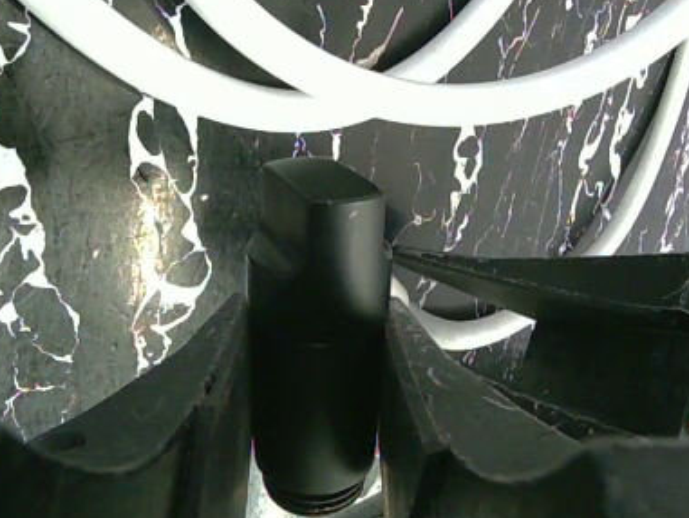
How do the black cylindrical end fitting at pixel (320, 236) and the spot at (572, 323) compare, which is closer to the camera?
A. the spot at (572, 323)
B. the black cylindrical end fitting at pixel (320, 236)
B
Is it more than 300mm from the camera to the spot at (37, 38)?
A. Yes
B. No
B
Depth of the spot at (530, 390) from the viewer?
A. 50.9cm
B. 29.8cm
B
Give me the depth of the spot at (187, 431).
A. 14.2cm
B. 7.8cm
B
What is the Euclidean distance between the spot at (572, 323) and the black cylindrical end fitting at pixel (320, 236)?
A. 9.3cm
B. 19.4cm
B
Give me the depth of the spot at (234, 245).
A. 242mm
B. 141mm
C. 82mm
A
